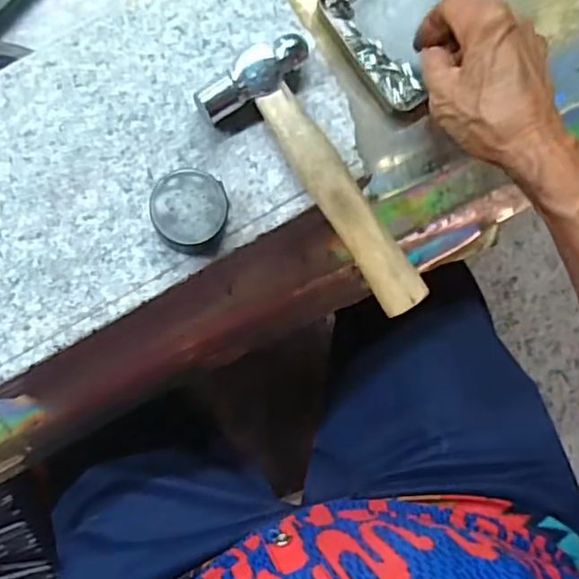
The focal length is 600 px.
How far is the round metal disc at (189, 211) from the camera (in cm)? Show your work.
Edge pixels: (189, 168), (189, 254)
Actual size: about 4.3 cm
Size in the image = 254 - 168 = 86 px
Depth = focal length * actual size / size in the image = 600 * 4.3 / 86 = 30.0 cm
